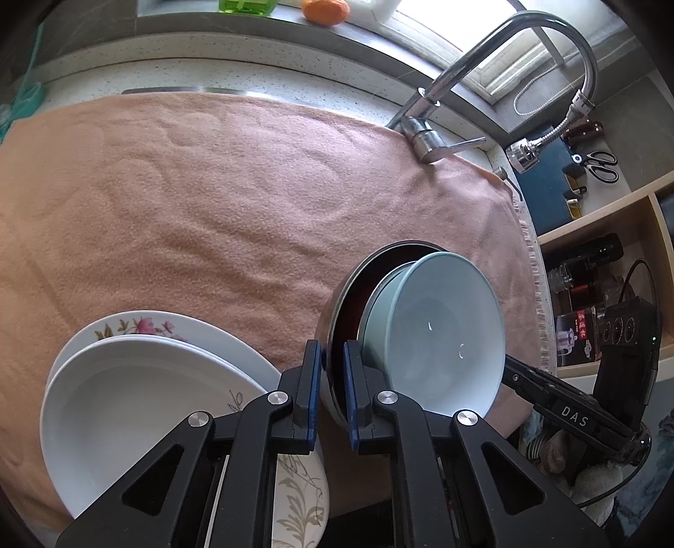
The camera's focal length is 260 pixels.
[request] depth of point (537, 316)
Answer in a sentence.
[reply] Point (537, 316) sits about 375 mm away.
[request] Determine whether point (446, 289) is located at a distance greater than 220 mm from the camera.
[reply] No
[request] How far does the camera sit from point (474, 129)? Answer in a sentence.
[reply] Point (474, 129) sits about 446 mm away.
[request] Estimate depth: point (350, 219). Tell me briefly.
[reply] Roughly 230 mm from the viewpoint.
[request] How far into the scene is point (372, 196), counting from the camera? Tell me briefly.
[reply] Approximately 249 mm.
[request] What's the distance to point (266, 445) from the camera position? Tell me briefly.
[reply] Looks like 57 mm.
